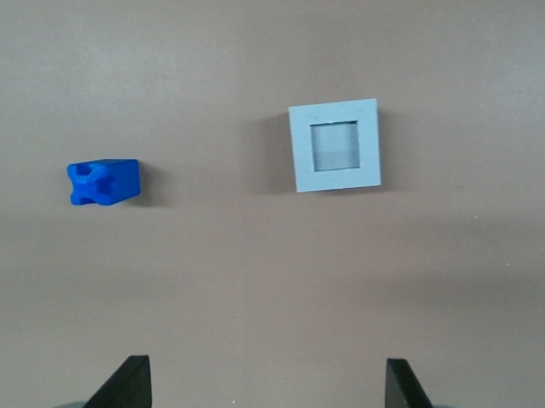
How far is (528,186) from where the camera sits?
0.479 metres

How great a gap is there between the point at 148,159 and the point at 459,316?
1.508 ft

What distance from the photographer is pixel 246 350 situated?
21.77 inches

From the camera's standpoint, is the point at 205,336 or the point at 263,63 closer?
the point at 263,63

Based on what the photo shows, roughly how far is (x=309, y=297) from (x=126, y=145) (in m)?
0.309

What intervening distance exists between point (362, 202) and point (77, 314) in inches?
16.62

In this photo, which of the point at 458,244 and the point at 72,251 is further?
the point at 72,251

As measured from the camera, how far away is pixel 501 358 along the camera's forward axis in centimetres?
51.9

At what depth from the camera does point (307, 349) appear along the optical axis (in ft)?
1.788

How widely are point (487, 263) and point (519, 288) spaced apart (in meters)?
0.057

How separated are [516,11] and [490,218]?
0.806 ft

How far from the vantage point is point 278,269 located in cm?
52.8

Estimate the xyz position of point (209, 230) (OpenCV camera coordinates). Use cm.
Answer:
(-8.2, 3.6, 52.8)

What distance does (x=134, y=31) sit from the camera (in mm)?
494

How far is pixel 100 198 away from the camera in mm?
445

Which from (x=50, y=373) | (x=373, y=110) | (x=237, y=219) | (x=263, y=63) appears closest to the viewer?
(x=373, y=110)

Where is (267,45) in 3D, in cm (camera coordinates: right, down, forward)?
(-0.5, -18.8, 48.2)

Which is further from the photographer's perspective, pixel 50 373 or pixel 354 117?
pixel 50 373

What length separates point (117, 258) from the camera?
1.793 ft

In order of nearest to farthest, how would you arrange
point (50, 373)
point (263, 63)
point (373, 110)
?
point (373, 110)
point (263, 63)
point (50, 373)

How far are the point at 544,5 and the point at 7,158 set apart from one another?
0.682 meters

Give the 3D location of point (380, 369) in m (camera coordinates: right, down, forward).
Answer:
(0.151, 0.233, 0.540)

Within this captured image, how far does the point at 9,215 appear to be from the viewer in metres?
0.550
